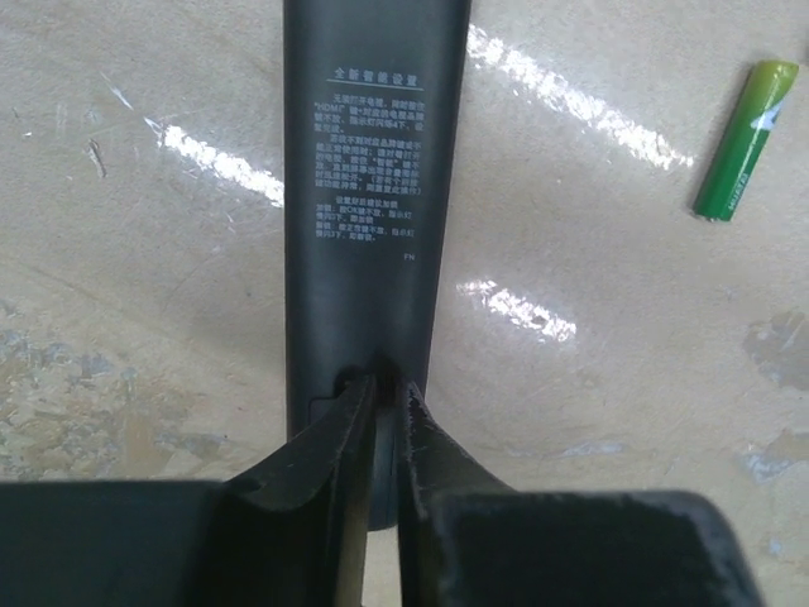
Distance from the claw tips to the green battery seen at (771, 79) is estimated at 136 millimetres.
